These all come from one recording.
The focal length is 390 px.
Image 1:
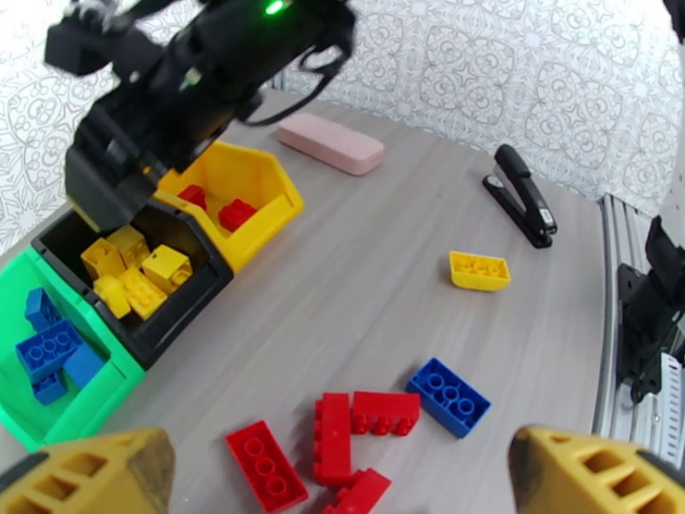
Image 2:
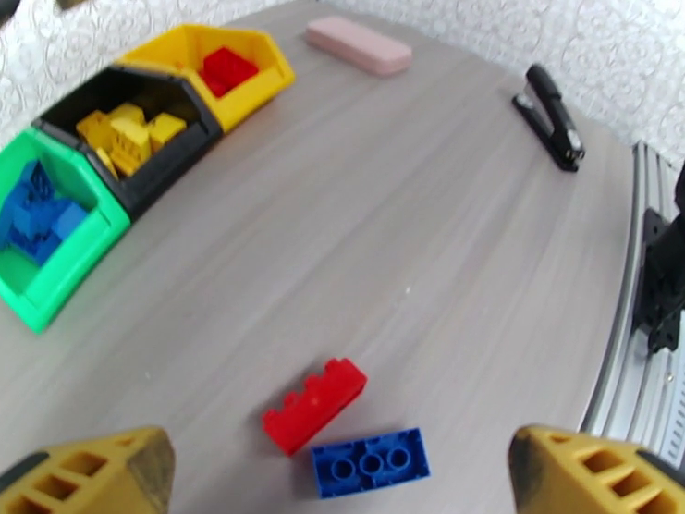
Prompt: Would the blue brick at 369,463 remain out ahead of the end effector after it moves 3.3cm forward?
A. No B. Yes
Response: B. Yes

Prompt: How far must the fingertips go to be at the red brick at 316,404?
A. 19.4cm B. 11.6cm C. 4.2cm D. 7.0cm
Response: B. 11.6cm

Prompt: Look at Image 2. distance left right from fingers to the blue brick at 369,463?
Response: Right: 1.9cm

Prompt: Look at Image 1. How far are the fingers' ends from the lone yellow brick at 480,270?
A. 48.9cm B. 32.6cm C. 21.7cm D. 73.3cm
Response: B. 32.6cm

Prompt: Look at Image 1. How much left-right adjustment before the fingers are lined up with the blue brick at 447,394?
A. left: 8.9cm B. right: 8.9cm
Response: B. right: 8.9cm

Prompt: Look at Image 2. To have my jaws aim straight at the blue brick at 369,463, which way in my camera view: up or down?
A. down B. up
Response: A. down

